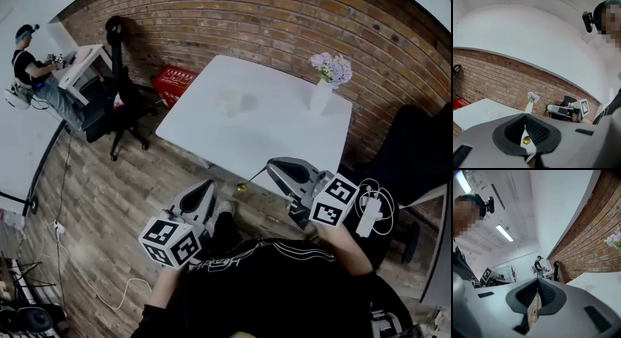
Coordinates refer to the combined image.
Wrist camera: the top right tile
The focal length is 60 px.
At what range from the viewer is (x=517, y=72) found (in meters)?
0.798

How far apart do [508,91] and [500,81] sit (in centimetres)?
18.7

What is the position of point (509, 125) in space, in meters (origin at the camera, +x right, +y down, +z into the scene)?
(-0.033, 0.055, 0.057)

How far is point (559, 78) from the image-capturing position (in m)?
0.934

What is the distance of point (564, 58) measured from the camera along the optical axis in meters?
0.863

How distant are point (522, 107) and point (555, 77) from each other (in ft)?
2.413

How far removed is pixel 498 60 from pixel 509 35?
1.402ft

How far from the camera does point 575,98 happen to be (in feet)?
3.706

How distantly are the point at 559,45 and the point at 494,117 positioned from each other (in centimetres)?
129.8

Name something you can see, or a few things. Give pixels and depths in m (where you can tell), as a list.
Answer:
- cup (494,110): 0.381 m
- spoon bowl (527,140)

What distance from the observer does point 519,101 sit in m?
0.790

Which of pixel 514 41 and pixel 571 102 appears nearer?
pixel 514 41

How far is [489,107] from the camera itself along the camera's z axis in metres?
0.477

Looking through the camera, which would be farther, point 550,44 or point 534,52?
point 550,44

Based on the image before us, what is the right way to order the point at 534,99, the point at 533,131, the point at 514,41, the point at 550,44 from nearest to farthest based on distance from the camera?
the point at 533,131, the point at 534,99, the point at 514,41, the point at 550,44

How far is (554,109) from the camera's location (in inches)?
7.77

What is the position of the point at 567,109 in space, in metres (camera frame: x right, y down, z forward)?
(0.114, 0.091, 0.194)

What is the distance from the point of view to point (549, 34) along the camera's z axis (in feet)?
2.647
